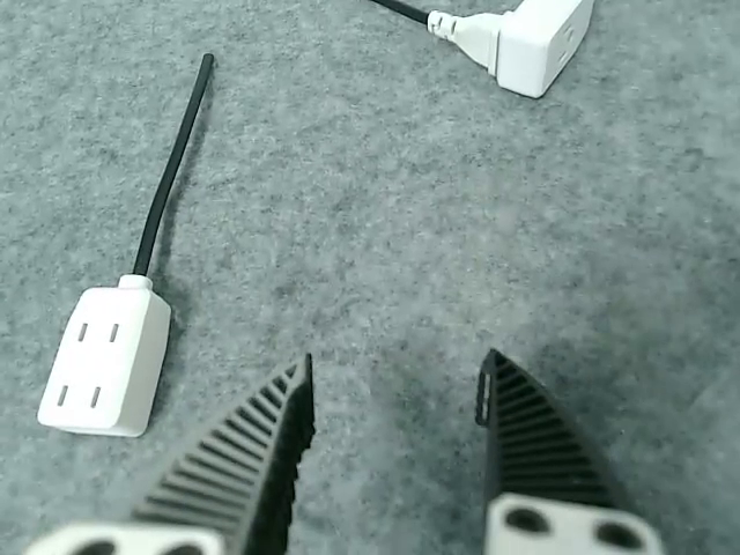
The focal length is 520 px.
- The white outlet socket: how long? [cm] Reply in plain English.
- Based on the photo, the length of the white outlet socket is estimated at 5.0 cm.
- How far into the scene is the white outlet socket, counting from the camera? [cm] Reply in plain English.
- Along the camera's viewing axis, the white outlet socket is 15.9 cm out.
